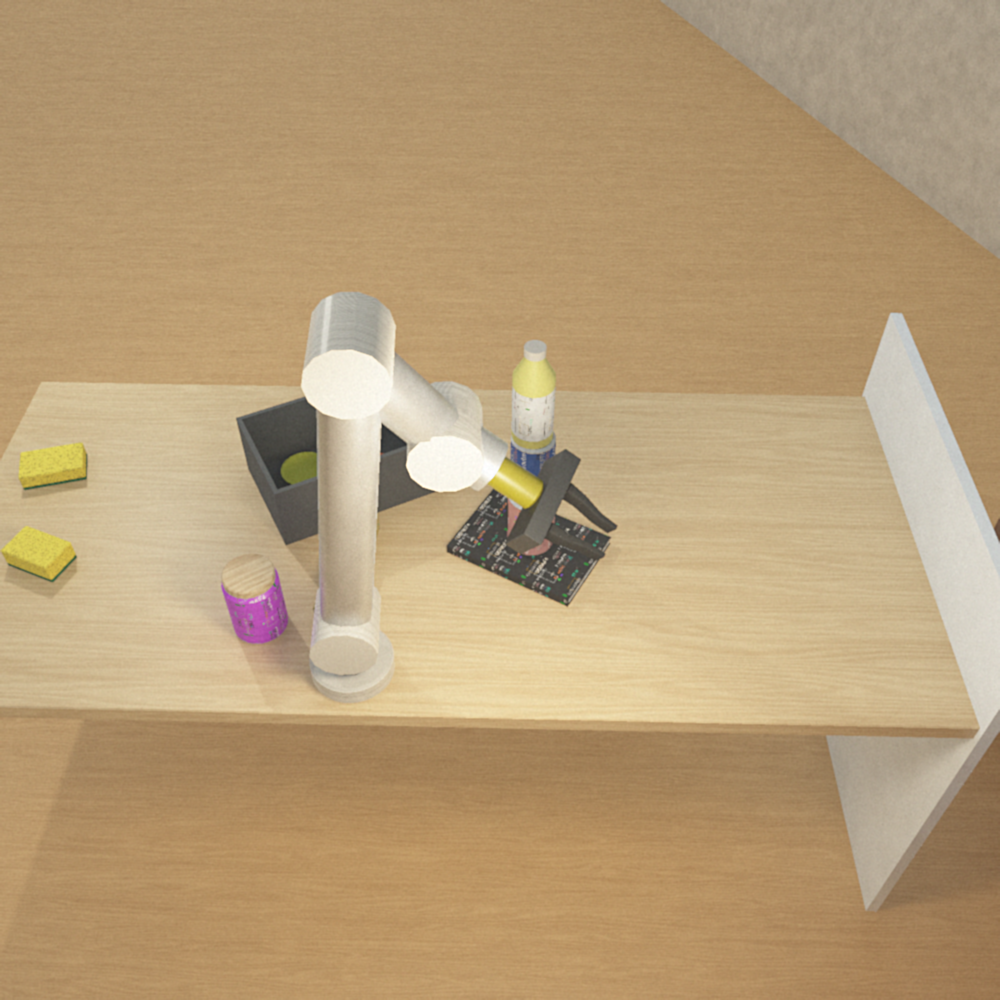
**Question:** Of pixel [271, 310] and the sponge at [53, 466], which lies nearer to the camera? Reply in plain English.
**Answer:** Pixel [271, 310] and the sponge at [53, 466] differ in depth, and the closer of them is the sponge at [53, 466].

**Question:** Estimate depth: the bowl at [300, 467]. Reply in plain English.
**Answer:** The distance between the lens and the bowl at [300, 467] is 1.77 meters.

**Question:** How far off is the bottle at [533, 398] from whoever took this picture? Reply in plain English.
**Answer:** The distance from the camera to the bottle at [533, 398] is 1.39 meters.

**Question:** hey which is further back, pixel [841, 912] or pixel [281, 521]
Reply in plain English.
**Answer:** In terms of distance to the camera, between pixel [841, 912] and pixel [281, 521] the larger belongs to pixel [841, 912].

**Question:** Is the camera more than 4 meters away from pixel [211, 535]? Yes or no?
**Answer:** No.

